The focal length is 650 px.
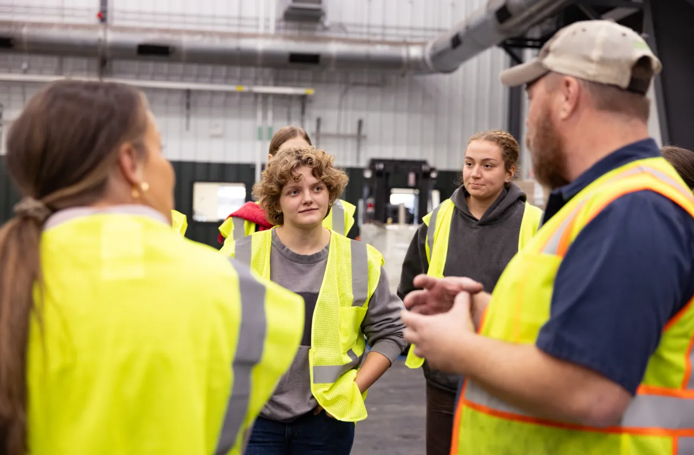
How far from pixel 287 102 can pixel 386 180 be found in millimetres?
2836

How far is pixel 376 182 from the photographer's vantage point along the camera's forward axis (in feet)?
30.9

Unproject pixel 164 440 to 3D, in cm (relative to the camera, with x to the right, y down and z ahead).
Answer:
(-27, 31, 94)

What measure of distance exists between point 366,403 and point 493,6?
566cm

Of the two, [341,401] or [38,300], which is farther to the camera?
[341,401]

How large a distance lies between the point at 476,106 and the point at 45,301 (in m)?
11.6

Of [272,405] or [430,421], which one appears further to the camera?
[430,421]

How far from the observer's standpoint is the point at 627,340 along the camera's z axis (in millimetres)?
1023

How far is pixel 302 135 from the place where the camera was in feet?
9.77

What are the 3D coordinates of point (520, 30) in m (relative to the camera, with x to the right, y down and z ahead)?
(2.21, -2.52, 8.24)

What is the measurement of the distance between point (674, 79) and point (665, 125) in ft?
1.66

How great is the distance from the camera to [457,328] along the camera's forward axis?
3.91 feet

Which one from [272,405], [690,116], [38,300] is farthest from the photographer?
[690,116]

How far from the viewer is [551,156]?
125 centimetres

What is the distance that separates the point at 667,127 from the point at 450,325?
6.29 m

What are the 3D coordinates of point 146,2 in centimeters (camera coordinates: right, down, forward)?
(-341, -383, 1098)

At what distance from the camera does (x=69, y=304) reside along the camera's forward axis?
907 millimetres

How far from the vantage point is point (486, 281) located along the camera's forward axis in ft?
8.41

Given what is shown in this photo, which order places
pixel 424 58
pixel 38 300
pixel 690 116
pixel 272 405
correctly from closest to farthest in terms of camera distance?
pixel 38 300
pixel 272 405
pixel 690 116
pixel 424 58

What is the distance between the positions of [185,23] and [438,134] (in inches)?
192

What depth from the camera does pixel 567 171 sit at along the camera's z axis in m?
1.24

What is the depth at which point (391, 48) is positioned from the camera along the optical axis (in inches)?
416

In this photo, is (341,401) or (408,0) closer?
(341,401)
